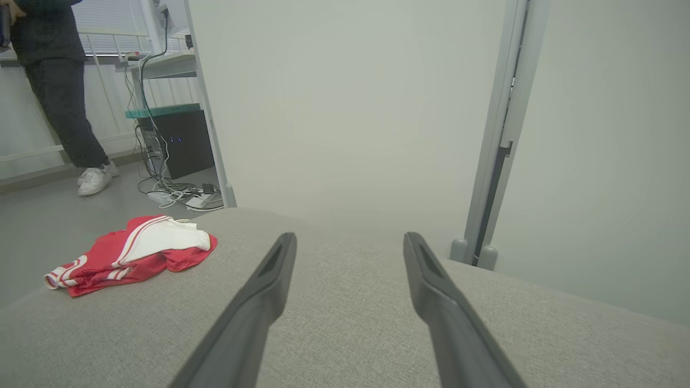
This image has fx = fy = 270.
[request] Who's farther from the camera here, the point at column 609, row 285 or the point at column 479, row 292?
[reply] point at column 609, row 285
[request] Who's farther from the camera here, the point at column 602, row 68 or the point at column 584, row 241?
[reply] point at column 584, row 241
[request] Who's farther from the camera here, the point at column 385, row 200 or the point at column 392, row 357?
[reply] point at column 385, row 200
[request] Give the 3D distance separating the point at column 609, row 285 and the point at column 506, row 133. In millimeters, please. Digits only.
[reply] 417
